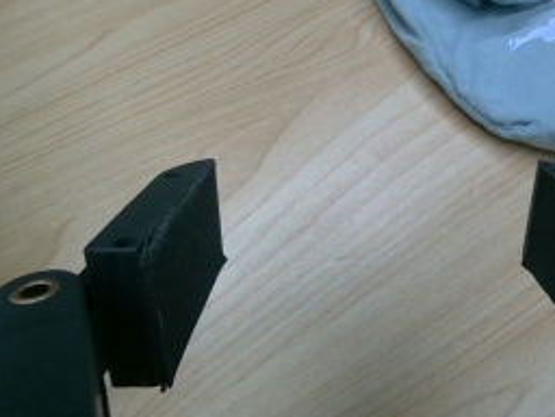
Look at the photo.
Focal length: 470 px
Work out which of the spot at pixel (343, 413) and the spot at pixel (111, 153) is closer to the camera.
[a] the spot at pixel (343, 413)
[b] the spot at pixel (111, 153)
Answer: [a]
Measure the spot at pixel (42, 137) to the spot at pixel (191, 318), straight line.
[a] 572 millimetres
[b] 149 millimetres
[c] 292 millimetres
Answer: [b]
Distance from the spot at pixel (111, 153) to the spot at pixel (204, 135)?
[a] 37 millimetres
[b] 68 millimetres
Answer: [a]
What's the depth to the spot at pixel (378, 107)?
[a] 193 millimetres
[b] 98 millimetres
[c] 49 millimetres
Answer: [a]
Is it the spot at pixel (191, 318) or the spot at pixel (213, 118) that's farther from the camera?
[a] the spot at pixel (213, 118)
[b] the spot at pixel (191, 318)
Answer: [a]
